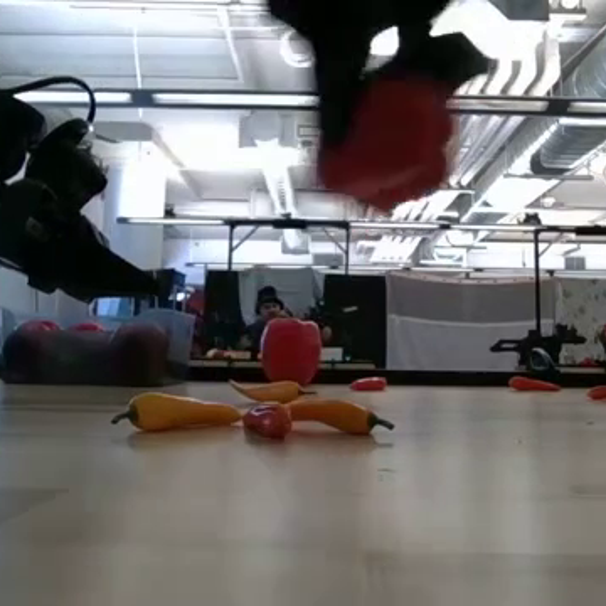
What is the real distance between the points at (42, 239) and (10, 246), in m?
0.047
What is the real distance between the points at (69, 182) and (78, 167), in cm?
1.4
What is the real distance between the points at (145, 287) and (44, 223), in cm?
8.9
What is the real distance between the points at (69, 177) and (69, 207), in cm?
3.8
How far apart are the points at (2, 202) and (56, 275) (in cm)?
6.9
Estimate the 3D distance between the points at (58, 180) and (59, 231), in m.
0.046
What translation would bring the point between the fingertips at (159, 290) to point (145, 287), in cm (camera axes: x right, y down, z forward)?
-0.9, -0.3, -0.7
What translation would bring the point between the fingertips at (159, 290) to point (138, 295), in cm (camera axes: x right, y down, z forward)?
-1.6, 0.4, -0.3
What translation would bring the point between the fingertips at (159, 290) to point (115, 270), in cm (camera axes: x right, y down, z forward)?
-3.0, -1.6, -1.4
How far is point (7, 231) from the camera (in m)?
0.351
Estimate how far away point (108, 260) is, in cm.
43.2
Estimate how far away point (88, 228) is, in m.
0.423
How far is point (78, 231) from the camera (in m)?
0.413
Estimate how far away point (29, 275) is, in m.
0.430
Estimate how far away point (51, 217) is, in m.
0.413
